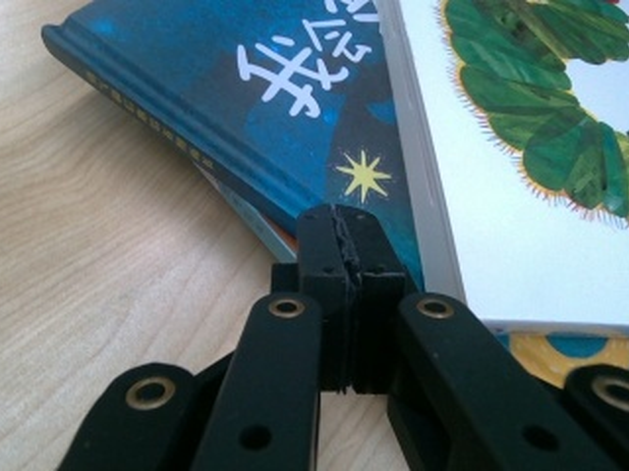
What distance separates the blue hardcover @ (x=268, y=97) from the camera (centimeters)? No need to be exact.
around 13cm
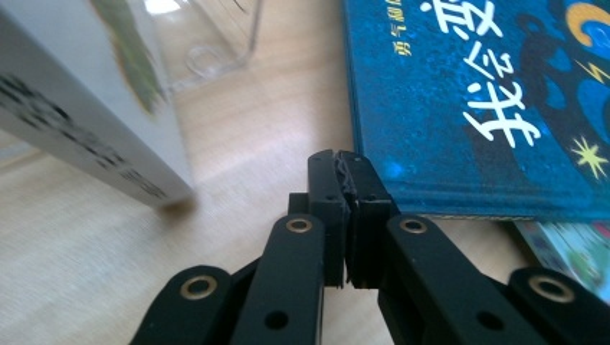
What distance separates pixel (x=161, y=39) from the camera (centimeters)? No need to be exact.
around 13cm
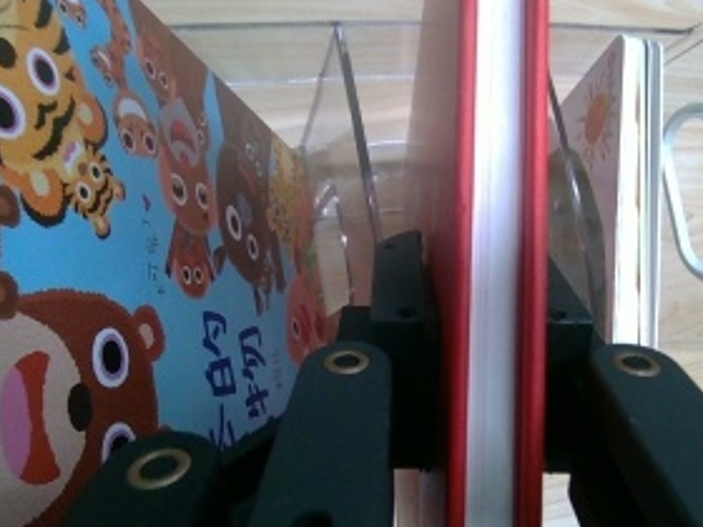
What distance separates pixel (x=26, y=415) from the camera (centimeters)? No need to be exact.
around 9cm
